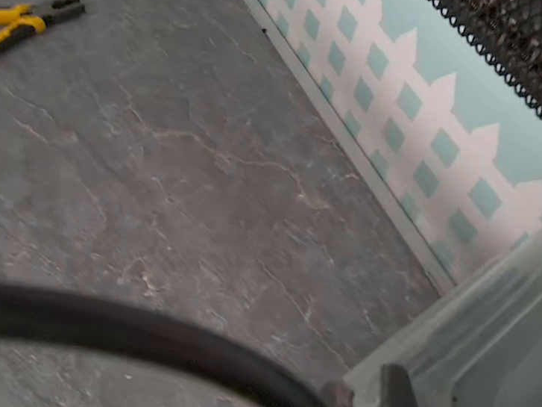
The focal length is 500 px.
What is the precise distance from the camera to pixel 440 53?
17.32 inches

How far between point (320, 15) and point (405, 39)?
150mm

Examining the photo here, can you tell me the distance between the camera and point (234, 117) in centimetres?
57.5

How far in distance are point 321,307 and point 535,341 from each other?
0.800 feet

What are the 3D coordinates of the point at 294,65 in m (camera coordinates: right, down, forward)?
(0.034, -0.172, 0.649)

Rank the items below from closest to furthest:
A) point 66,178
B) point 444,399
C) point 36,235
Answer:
point 444,399, point 36,235, point 66,178

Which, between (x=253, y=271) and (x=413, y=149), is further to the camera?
(x=413, y=149)

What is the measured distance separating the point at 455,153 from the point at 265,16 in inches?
14.03

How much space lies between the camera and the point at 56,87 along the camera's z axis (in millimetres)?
565

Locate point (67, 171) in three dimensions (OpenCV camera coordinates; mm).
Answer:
(-188, -33, 515)

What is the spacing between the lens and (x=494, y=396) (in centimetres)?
23.1

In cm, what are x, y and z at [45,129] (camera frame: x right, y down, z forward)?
(-21.8, -7.3, 53.8)

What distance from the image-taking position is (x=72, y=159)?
52.4 cm

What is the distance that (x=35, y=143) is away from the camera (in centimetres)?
52.8

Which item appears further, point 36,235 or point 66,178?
point 66,178

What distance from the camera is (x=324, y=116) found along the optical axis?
1.969 feet

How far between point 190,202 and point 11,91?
0.714 feet

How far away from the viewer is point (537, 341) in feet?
0.810

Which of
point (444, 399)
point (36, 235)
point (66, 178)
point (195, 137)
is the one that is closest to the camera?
point (444, 399)

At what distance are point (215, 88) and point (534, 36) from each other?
45.9 centimetres

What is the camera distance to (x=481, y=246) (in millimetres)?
475

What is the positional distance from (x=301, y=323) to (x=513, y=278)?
8.98 inches

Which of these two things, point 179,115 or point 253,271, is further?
point 179,115
